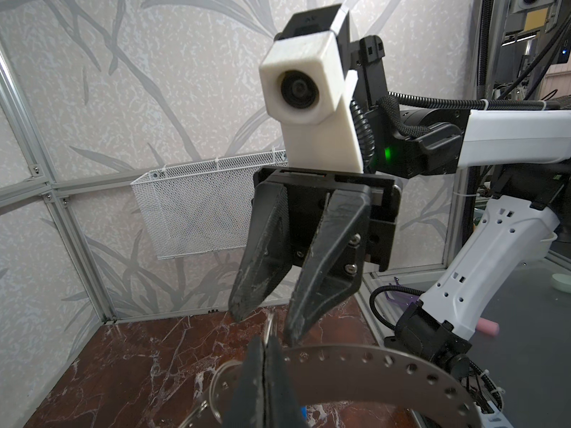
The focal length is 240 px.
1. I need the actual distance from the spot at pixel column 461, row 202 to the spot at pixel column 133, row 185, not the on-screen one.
about 78.1 cm
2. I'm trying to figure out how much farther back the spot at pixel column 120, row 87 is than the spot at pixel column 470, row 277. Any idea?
about 14.8 cm
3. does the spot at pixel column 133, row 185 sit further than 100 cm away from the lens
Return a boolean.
false
